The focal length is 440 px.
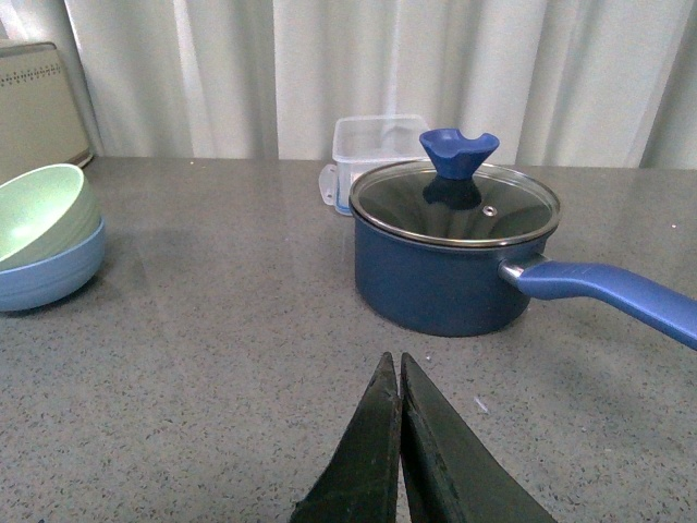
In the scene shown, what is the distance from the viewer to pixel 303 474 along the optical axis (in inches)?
9.53

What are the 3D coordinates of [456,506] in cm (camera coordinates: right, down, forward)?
(1.5, 3.3, 5.9)

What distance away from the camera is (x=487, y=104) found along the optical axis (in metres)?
0.653

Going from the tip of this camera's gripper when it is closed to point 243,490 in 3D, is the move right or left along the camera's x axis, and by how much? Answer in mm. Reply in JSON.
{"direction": "left", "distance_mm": 65}

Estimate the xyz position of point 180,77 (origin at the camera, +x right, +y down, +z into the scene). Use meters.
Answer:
(-0.266, -0.298, 0.680)

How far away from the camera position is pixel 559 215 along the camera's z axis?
322mm

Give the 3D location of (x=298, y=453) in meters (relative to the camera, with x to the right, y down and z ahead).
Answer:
(-0.029, 0.110, 0.254)

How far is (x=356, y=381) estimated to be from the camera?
303 mm

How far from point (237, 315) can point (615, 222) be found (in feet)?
1.509

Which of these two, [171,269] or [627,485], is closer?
[627,485]

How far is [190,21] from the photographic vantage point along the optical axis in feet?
2.031

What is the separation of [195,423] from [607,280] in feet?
0.855

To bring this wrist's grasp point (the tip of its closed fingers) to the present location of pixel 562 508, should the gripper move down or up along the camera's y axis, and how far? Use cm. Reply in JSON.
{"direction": "down", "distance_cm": 10.4}

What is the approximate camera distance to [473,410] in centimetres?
28.1

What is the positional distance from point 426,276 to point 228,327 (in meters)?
0.166

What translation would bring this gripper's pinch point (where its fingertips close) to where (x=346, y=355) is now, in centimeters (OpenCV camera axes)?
(-0.9, 4.4, 22.6)

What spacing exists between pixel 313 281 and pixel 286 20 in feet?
1.365

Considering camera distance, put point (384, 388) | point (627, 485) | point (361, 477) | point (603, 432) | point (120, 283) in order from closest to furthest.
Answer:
point (361, 477), point (384, 388), point (627, 485), point (603, 432), point (120, 283)

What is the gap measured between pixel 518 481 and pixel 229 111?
0.653 meters

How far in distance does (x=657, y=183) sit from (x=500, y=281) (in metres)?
0.493

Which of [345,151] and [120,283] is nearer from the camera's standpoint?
[120,283]

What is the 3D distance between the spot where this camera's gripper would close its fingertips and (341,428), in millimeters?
186

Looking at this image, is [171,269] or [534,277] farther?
[171,269]

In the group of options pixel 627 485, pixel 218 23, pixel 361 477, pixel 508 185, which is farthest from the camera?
pixel 218 23

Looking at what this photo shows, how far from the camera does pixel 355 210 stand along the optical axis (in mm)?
341

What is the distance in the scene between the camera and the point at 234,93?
0.681m

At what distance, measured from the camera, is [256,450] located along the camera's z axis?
0.840ft
